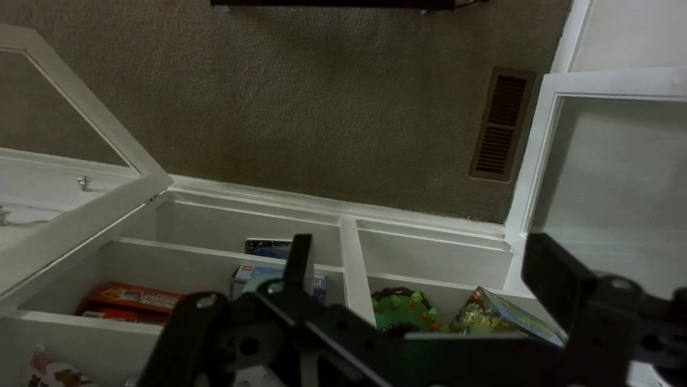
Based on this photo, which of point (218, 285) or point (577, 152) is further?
point (577, 152)

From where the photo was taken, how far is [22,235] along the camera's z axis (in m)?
0.617

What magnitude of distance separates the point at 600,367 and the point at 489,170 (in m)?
1.235

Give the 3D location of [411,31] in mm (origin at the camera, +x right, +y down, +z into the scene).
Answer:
(184, -460, 1101)

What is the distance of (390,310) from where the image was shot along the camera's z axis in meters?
0.857

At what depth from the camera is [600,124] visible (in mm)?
954

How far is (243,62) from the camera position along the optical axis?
111.7 cm

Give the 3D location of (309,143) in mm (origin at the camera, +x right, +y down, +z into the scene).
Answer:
(-109, -160, 1192)

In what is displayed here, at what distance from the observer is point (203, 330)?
3.80 inches

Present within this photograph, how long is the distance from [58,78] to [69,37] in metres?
0.204

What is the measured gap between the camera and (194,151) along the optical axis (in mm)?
1194

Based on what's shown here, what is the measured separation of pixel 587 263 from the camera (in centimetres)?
93.8

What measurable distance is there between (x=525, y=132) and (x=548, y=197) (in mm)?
217

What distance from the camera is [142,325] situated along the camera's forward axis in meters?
0.595

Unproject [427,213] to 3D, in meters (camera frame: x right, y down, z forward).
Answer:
(0.265, 0.057, 1.271)

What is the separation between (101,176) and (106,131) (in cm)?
12.2

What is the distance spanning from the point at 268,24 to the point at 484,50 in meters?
0.612

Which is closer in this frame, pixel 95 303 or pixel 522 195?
pixel 95 303

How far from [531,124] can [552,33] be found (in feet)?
0.839

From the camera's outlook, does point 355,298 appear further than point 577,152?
No

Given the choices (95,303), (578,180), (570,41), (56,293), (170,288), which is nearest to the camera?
(56,293)

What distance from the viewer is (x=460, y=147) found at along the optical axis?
121.0cm

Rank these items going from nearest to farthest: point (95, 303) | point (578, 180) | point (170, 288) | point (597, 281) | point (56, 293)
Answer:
1. point (597, 281)
2. point (56, 293)
3. point (95, 303)
4. point (170, 288)
5. point (578, 180)
